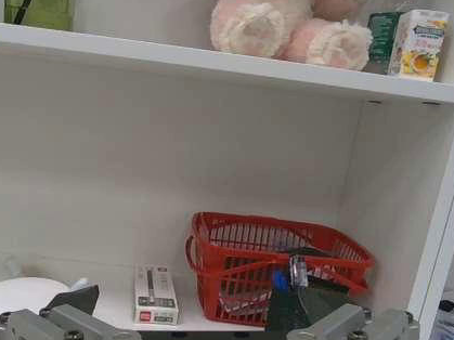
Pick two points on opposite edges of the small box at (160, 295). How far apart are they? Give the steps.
Real size ≈ 5.6 cm
Endpoints: (134, 295), (176, 295)
Size in pixels = 176 − 134 = 42 px
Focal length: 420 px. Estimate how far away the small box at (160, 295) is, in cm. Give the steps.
Depth = focal length × real size / size in pixels = 420 × 5.6 / 42 = 56.0 cm
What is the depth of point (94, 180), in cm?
67.1
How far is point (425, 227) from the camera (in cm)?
47.7
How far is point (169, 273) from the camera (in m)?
0.645
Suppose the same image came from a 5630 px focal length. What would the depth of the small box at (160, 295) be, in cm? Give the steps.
Depth = focal length × real size / size in pixels = 5630 × 5.6 / 42 = 750.7 cm
